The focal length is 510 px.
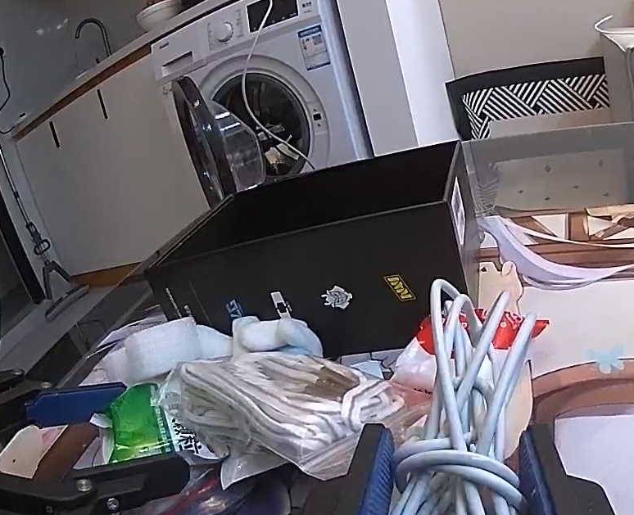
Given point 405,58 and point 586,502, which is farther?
point 405,58

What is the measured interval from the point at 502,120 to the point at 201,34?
102.5 cm

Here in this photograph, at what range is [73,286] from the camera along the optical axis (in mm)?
2323

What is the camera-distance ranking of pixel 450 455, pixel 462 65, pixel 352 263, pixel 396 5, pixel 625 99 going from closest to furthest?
pixel 450 455 < pixel 352 263 < pixel 625 99 < pixel 396 5 < pixel 462 65

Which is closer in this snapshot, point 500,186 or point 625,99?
point 500,186

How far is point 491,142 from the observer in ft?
1.97

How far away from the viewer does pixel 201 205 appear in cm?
179.0

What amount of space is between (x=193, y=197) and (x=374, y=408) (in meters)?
1.70

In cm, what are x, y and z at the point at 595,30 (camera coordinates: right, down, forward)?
(83.7, -77.4, 132.8)

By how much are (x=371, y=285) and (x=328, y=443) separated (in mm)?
98

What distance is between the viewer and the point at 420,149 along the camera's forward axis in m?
0.30

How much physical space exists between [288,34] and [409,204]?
3.508ft

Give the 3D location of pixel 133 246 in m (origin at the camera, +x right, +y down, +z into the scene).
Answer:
(-0.793, -0.062, 2.059)

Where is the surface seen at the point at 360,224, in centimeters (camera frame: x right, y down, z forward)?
(1.9, -1.5, 22.9)

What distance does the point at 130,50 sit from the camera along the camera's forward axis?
5.121 ft

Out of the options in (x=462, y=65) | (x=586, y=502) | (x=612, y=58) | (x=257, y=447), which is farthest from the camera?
(x=462, y=65)

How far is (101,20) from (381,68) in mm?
1759

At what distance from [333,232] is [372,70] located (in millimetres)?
1098

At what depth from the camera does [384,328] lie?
0.820 feet

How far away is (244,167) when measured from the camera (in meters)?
1.24

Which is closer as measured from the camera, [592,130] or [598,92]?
[592,130]

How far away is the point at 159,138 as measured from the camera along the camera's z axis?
5.612 ft

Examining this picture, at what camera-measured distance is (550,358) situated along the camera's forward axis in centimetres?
20.4
